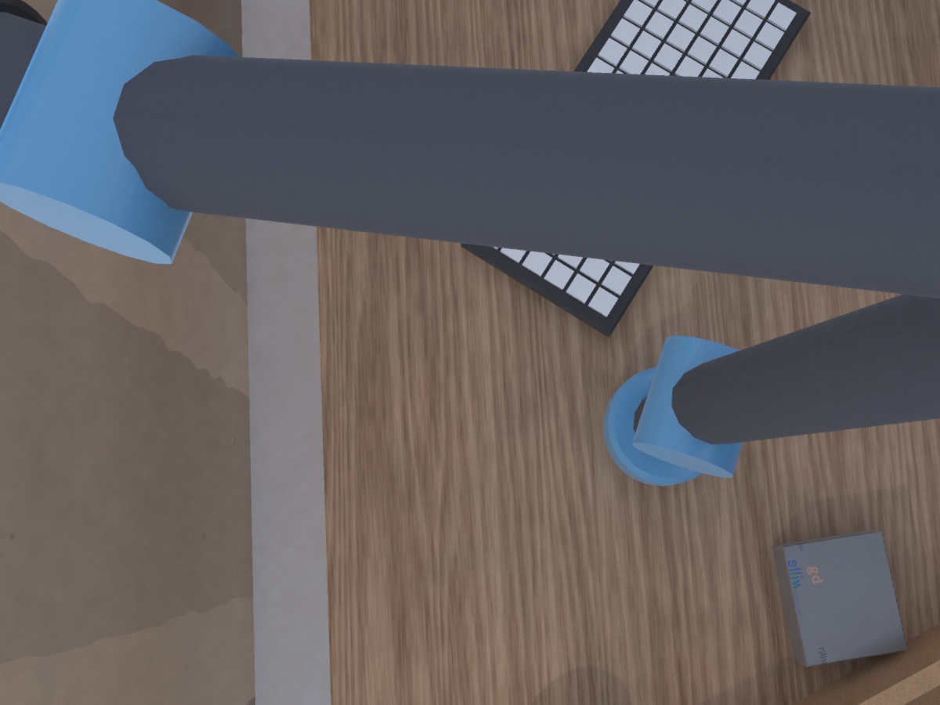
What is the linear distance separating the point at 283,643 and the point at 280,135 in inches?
54.72

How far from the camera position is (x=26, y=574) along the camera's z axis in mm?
771

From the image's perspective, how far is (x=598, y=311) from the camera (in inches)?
31.37

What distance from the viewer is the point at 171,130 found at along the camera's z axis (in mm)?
318

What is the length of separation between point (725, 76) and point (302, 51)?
105.7cm

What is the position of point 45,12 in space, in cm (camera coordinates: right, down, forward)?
(-33.8, -27.2, 86.7)

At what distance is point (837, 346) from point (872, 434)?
40.2cm

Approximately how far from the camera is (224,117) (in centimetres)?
31.0

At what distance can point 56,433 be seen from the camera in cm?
84.4

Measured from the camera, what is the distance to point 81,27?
331mm

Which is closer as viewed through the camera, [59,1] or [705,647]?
[59,1]

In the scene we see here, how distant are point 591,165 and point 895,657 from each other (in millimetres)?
609

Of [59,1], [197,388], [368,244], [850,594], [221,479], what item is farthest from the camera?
[221,479]

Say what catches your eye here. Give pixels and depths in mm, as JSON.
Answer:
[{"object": "box", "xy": [839, 598], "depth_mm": 751}]

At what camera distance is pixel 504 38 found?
2.784ft

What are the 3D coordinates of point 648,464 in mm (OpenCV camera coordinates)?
(125, 78, 759)

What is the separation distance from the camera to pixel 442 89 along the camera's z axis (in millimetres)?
288

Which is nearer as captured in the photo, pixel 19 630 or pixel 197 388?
pixel 19 630
